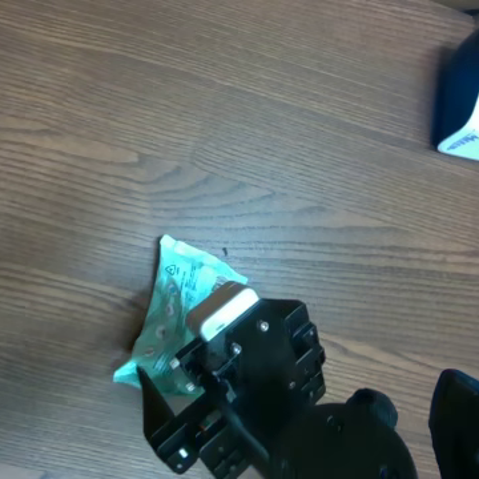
Looking down the gripper's axis, how far ahead of the tips is the teal packet? 24.5 cm
How big is the sideways gap from the hand to the teal packet, and which way? 0.4 cm left
